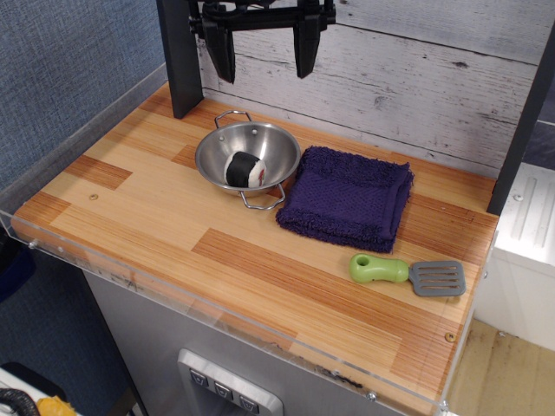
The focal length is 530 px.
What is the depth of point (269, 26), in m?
0.37
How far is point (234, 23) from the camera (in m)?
0.36
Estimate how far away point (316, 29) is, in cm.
35.9
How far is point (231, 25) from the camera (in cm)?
36.5
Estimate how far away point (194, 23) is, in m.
0.36
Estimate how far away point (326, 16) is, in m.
0.36
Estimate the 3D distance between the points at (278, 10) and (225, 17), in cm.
3.7
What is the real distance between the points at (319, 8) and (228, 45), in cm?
6.9
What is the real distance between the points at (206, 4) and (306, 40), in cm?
7.2
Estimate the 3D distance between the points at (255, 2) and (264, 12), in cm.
2.1
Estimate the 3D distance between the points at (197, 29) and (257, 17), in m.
0.04
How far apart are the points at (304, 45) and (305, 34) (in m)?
0.009
